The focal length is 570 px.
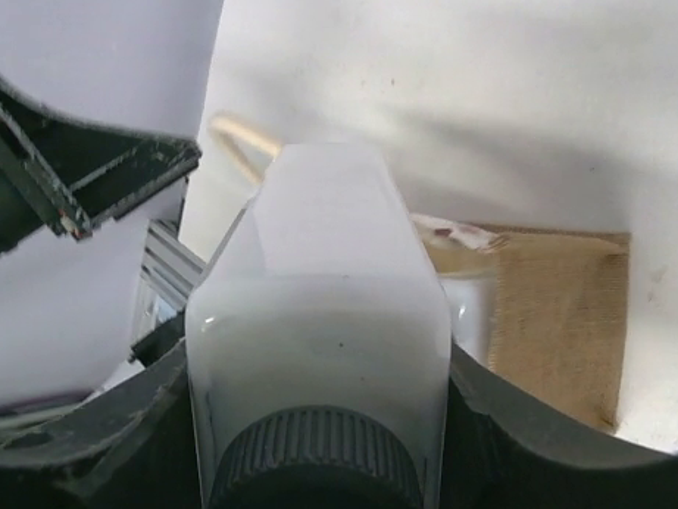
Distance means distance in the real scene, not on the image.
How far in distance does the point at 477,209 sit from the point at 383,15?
0.20m

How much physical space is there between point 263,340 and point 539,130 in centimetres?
36.9

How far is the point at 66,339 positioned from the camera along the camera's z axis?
80.8cm

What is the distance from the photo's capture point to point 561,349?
0.33m

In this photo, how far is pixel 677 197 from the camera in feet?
1.16

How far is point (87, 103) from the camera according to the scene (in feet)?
2.29

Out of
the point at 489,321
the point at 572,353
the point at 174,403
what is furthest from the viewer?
the point at 572,353

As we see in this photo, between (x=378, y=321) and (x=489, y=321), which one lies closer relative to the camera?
(x=378, y=321)

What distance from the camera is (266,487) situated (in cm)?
8.5

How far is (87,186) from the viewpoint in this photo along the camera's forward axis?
32.9cm

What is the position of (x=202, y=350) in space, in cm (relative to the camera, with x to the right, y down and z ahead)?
(-2.3, 1.6, 9.6)

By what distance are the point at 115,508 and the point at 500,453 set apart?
0.05 metres

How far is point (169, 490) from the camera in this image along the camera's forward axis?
0.08 meters

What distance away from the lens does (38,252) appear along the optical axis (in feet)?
2.40

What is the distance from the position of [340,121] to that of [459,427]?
1.600 feet

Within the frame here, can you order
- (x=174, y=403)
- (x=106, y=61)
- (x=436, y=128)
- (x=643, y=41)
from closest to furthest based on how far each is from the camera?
(x=174, y=403) < (x=643, y=41) < (x=436, y=128) < (x=106, y=61)

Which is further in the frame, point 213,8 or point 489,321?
point 213,8

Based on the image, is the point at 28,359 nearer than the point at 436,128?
No

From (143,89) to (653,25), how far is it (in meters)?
0.60

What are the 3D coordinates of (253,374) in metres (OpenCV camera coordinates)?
(-0.015, 0.020, 0.097)

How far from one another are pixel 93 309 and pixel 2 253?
48.8cm

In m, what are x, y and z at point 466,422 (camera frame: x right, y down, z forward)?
(0.019, 0.025, 0.084)

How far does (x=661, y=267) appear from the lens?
0.36 m
